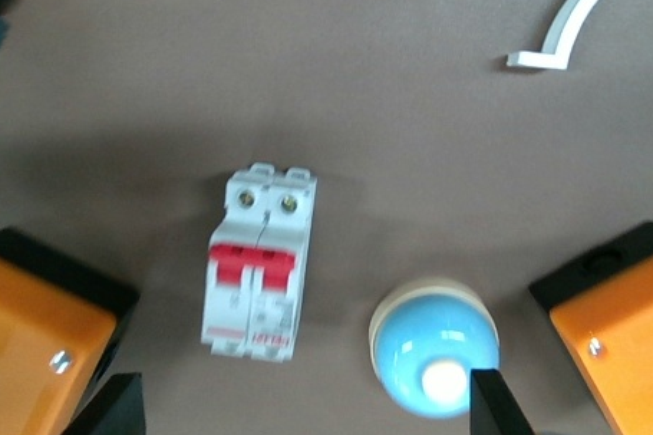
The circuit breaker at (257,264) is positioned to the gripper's left.
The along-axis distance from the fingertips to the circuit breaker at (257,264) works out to 46 millimetres.
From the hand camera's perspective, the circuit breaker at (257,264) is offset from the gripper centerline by 23 millimetres up.
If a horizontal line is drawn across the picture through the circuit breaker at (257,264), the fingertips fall below it.
